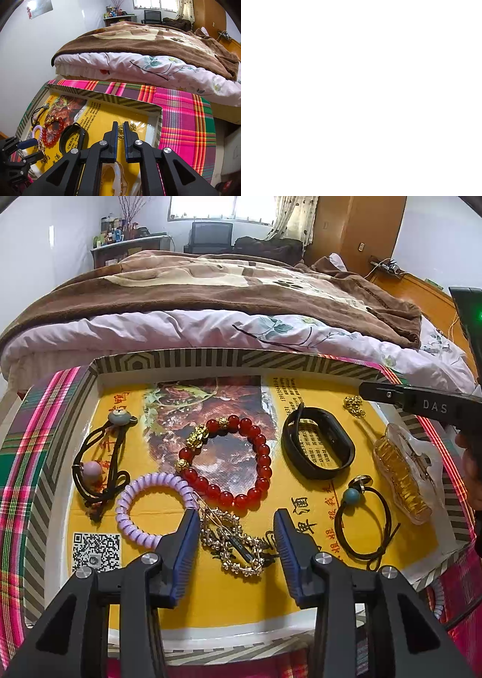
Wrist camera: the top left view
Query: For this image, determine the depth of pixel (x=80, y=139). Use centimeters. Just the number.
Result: 12.8
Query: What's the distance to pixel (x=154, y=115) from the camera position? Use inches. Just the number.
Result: 5.7
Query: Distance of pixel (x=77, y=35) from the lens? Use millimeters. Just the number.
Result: 1245
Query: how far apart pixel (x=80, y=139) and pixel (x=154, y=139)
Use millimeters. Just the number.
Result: 113
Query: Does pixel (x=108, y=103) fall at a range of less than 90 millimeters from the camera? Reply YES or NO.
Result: NO
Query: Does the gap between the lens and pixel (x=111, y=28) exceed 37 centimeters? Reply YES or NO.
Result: YES
